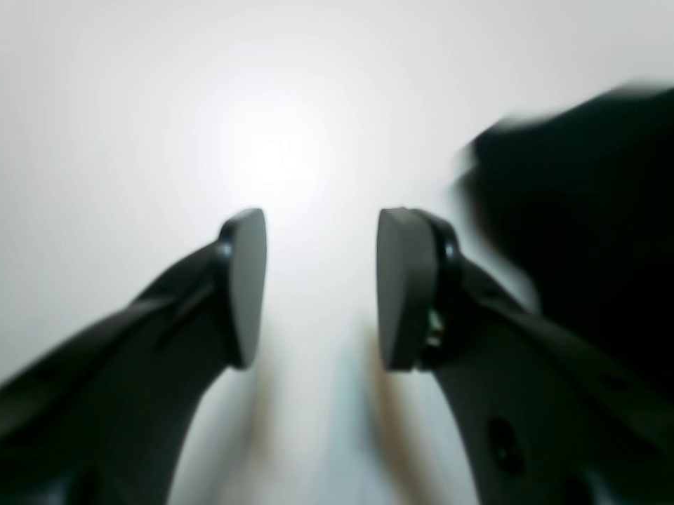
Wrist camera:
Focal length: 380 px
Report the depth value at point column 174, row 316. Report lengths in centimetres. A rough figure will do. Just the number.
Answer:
7
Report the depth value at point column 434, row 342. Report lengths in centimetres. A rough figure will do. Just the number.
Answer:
9
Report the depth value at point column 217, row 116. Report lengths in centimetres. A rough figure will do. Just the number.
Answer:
17
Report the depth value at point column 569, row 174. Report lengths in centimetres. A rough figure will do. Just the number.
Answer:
16
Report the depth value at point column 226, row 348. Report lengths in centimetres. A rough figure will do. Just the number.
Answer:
9
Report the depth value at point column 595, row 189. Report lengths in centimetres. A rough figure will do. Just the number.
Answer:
16
